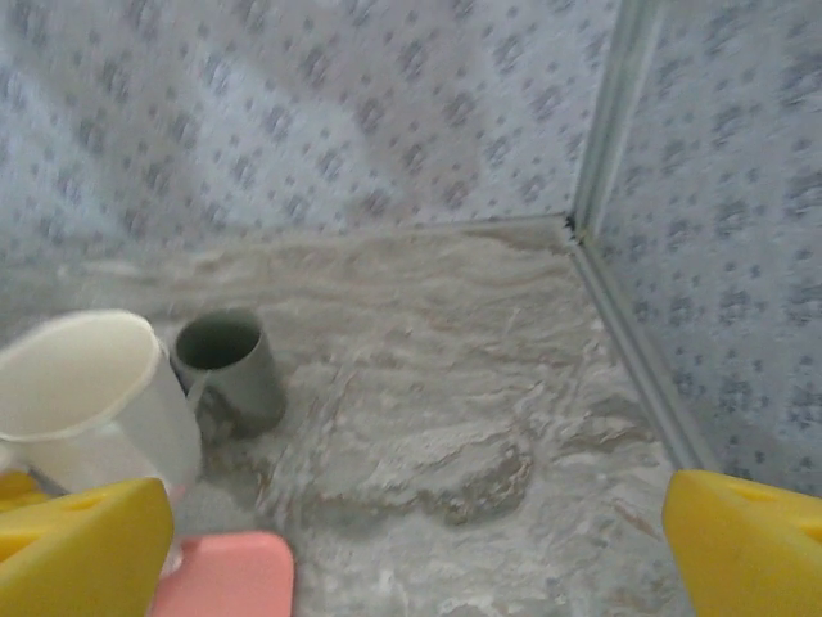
### If I push the mug at pixel [221, 352] from its left side, will it move toward the centre or away from the centre of the photo?
toward the centre

### Judged from the camera's view, is the sentence 'the mug at pixel [221, 352] is not on the gripper's left' false or true?
false

